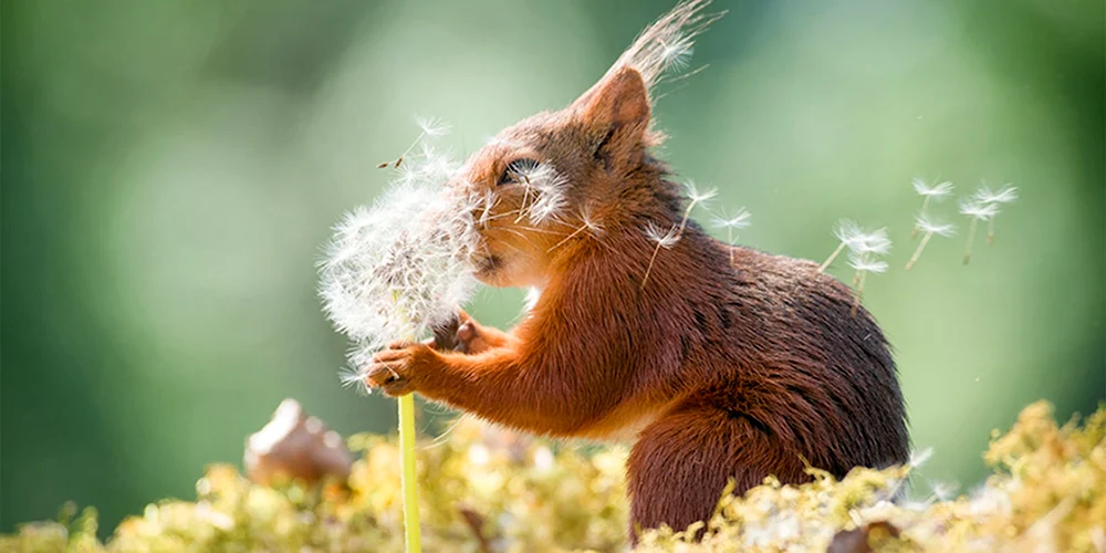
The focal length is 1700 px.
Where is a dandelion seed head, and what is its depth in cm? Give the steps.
Location: (400, 259)
Endpoints: (343, 381), (454, 166)
Size in pixels = sqrt((454 - 343)^2 + (381 - 166)^2) = 242 px
Physical size: about 6.5 cm
Depth = focal length * physical size / size in pixels = 1700 * 6.5 / 242 = 45.7 cm
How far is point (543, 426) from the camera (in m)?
0.452
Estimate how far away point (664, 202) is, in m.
0.478
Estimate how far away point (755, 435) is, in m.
0.422
